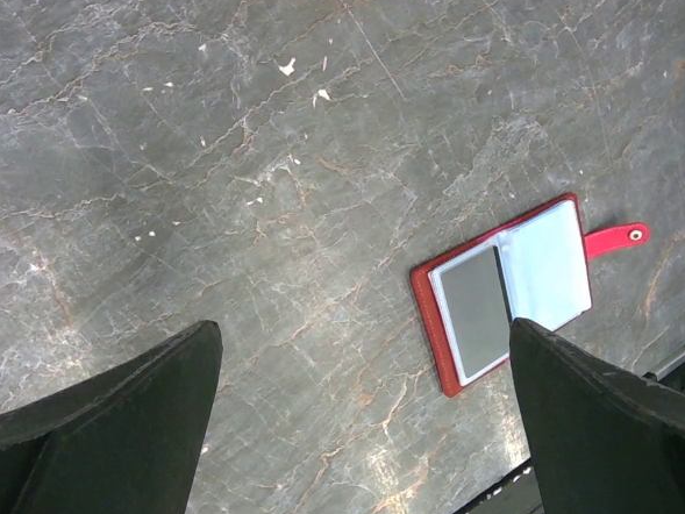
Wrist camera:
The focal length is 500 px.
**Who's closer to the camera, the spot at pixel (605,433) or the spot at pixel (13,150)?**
spot at pixel (605,433)

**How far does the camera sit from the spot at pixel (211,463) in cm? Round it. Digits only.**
31

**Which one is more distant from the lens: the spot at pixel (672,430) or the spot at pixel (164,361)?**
spot at pixel (164,361)

